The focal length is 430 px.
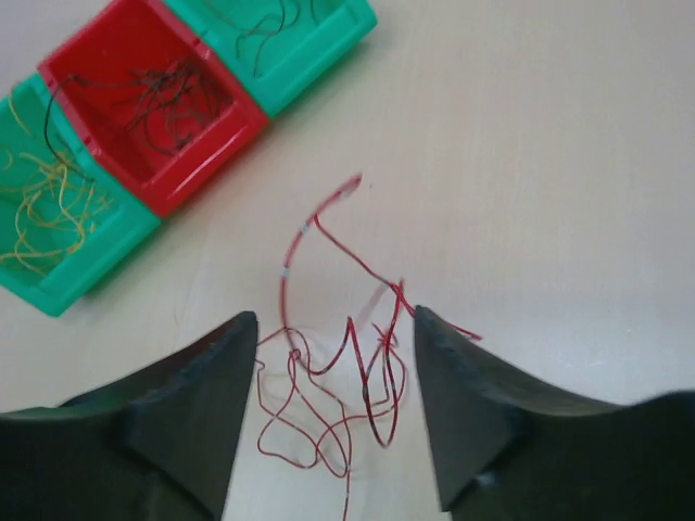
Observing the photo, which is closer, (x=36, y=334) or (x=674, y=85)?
(x=674, y=85)

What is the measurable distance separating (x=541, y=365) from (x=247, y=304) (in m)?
0.211

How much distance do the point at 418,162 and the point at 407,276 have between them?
0.091 meters

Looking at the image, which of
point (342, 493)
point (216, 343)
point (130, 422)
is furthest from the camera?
point (342, 493)

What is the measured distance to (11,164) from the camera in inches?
15.57

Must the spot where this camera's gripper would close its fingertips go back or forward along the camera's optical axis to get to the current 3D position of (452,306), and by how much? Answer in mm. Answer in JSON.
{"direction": "forward", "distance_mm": 136}

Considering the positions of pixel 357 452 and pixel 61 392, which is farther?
pixel 61 392

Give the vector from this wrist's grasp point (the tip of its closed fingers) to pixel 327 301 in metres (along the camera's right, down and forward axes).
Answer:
(-0.011, 0.008, 0.164)

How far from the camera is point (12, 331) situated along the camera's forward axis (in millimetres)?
397

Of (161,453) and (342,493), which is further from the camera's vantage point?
(342,493)

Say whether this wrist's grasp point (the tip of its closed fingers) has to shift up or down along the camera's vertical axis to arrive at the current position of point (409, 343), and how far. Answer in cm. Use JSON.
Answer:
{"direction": "down", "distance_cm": 3.4}

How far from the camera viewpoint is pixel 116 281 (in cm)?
37.8

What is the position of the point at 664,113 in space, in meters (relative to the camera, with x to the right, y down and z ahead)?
(0.211, -0.101, 0.284)

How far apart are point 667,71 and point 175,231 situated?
1.299ft

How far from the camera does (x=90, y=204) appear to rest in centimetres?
40.6

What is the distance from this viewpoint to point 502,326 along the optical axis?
0.272 metres

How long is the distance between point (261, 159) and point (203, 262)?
10.2 centimetres

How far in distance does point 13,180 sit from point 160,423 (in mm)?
453

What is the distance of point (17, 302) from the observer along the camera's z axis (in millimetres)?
407

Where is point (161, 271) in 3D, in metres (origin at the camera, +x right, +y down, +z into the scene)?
(-0.161, 0.007, 0.366)

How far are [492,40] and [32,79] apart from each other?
0.395m

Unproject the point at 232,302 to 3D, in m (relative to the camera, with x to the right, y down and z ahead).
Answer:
(-0.091, 0.030, 0.336)

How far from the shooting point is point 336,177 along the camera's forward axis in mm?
345

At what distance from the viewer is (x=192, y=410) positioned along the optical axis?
8.6 centimetres

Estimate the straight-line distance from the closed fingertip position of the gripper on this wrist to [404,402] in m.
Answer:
0.149

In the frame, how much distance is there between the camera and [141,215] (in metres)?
0.341

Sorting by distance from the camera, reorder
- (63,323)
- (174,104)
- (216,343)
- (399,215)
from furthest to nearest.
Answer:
(174,104)
(63,323)
(399,215)
(216,343)
